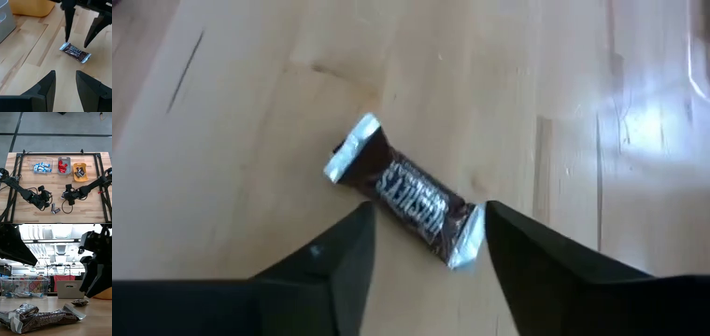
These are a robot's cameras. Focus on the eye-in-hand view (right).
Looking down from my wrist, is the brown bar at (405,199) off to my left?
yes
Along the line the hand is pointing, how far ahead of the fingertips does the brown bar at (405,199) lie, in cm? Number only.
1.7
